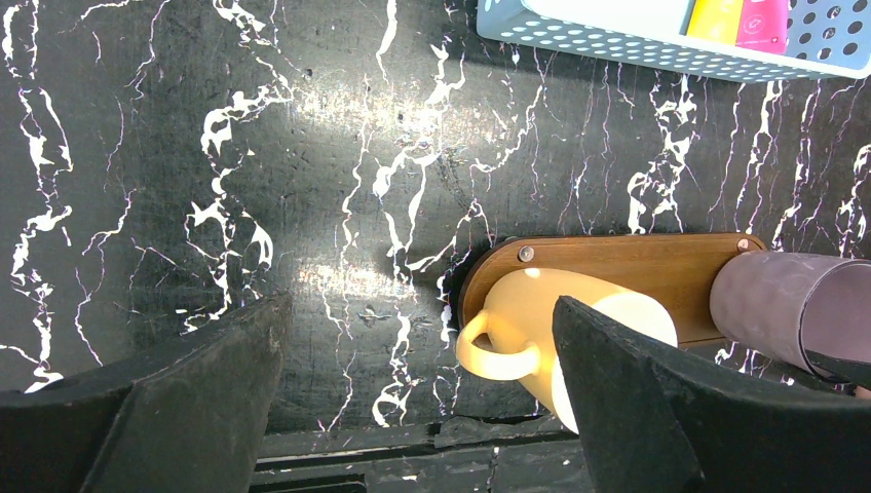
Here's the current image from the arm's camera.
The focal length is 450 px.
Based on this wrist cam shot, is the yellow tube left of where the TCP is now? -> No
Range to the yellow tube? -> Around 34.0 cm
What is the projected distance from the fingertips to the yellow mug along the approach direction? -> Around 5.1 cm
What direction, left or right, puts the gripper in line with the yellow mug? -> Right
